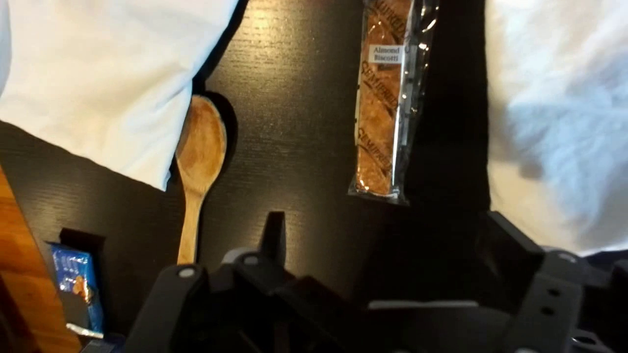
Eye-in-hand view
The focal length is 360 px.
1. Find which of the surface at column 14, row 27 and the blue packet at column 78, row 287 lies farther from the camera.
Of the surface at column 14, row 27 and the blue packet at column 78, row 287, the more remote from the camera is the blue packet at column 78, row 287.
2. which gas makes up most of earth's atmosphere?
Nitrogen
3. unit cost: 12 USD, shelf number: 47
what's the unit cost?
12 USD
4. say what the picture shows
A robot gripper over a dark table with snacks, a wooden utensil and white cloths on it.
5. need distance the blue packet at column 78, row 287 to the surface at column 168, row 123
The direct distance between the blue packet at column 78, row 287 and the surface at column 168, row 123 works out to 25.1cm.
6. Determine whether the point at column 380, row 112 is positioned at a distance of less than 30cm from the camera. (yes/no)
Yes.
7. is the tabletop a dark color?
Yes, the tabletop is very dark, close to black.
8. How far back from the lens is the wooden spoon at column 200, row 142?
The estimated depth of the wooden spoon at column 200, row 142 from the camera is 28.6cm.
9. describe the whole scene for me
A dark tabletop seen from above, with white cloth at the upper left and along the right side. A wooden spoon lies on the left, a wrapped biscotti is near the top middle, and a small blue packet is at the lower left. Black gripper parts stick into the bottom of the frame.
